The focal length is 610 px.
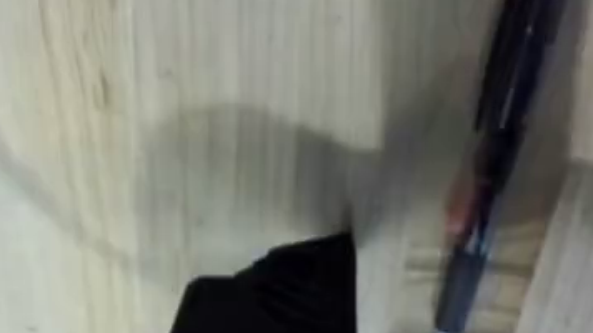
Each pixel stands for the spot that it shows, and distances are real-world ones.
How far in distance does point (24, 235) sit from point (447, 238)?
0.474ft

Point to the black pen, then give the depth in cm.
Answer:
(502, 152), 18.3 cm

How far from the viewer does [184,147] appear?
0.197 m

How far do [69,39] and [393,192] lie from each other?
0.108 metres

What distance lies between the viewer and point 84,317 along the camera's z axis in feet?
0.750

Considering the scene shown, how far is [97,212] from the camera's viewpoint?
0.210 meters

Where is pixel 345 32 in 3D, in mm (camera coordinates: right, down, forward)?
(15, -38, 177)

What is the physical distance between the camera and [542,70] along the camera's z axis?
0.568 feet

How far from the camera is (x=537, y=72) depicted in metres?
0.171

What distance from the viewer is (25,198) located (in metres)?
0.210

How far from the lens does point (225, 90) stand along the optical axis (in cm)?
18.8

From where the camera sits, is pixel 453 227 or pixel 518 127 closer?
pixel 518 127

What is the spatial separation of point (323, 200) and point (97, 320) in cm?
9.8

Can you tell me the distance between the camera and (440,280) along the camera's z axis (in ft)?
0.684

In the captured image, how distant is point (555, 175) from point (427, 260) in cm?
5.1

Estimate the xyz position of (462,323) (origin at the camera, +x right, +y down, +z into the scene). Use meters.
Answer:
(0.059, 0.056, 0.207)

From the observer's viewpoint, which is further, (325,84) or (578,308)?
(578,308)

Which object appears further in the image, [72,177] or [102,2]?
[72,177]
